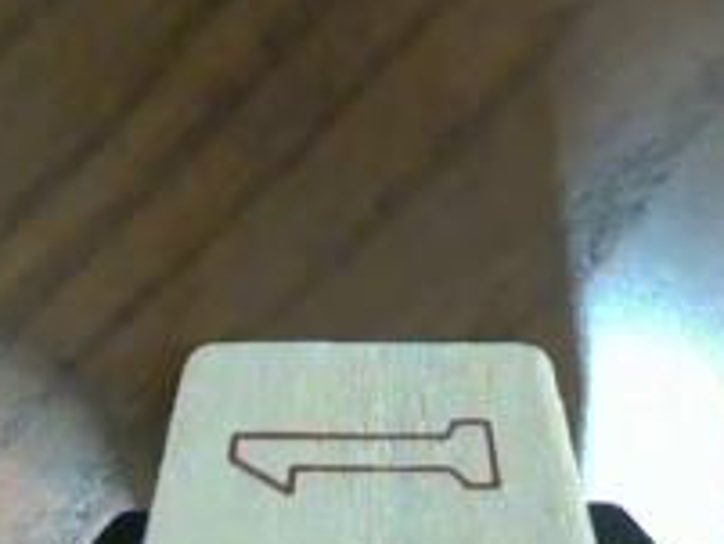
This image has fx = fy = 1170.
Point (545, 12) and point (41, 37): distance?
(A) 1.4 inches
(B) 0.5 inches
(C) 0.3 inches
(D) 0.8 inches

A

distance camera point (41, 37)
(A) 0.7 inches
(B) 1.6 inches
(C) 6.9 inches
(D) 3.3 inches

D

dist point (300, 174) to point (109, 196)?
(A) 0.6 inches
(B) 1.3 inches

A

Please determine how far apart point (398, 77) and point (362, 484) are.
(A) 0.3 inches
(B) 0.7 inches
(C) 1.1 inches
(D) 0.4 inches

C

